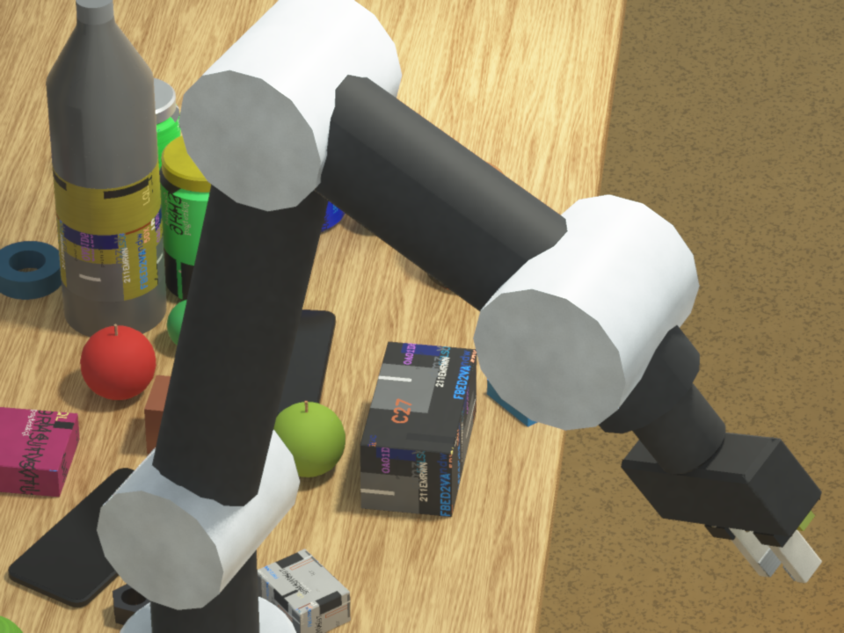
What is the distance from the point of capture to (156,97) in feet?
10.471

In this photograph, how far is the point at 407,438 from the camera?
2.858m

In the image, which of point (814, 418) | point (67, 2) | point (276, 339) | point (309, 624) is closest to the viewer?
point (276, 339)

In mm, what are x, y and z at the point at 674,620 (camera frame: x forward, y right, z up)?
(3902, 272, -326)

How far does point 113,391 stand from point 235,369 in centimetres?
51.0

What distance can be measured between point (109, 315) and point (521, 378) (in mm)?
853

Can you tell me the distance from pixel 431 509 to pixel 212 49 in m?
0.721

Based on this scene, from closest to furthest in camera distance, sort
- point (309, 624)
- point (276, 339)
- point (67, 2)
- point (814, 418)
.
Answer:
point (276, 339) → point (309, 624) → point (67, 2) → point (814, 418)

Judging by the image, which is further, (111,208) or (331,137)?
(111,208)

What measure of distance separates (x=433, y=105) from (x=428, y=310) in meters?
0.318

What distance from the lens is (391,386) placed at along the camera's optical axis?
2912 mm

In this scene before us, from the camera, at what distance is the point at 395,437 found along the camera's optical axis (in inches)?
112.55

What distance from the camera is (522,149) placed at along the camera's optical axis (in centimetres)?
330.0

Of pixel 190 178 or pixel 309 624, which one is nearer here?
pixel 309 624

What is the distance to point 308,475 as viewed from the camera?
2905mm

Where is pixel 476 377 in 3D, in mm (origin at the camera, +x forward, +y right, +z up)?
(2965, 44, -50)

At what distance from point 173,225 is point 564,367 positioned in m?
0.879

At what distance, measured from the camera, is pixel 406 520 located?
288.0cm

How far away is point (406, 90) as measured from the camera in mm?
3380

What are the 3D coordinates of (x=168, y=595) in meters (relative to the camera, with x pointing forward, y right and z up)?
(2.613, -0.182, -0.201)

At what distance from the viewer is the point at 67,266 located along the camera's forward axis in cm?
304.8

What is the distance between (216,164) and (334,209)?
83.0cm

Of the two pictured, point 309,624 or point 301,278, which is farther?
point 309,624
